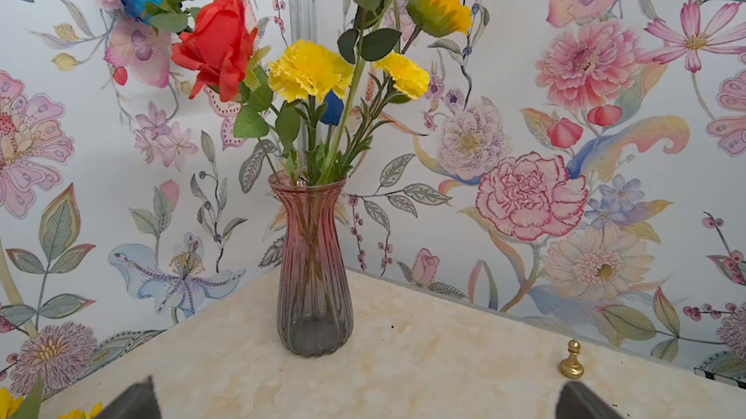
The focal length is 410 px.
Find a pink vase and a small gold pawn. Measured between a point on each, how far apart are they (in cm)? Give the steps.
Pink vase: pixel (313, 280), depth ≈ 50.5 cm
Small gold pawn: pixel (572, 369), depth ≈ 47.9 cm
Gap in the image plane ≈ 32.1 cm
Depth gap = 50.5 - 47.9 = 2.6 cm
Total distance = sqrt(gap in the image plane^2 + depth gap^2) = sqrt(32.1^2 + 2.6^2) = 32.2 cm
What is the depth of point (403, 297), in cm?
65.2
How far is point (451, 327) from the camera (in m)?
0.576
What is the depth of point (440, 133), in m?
0.682
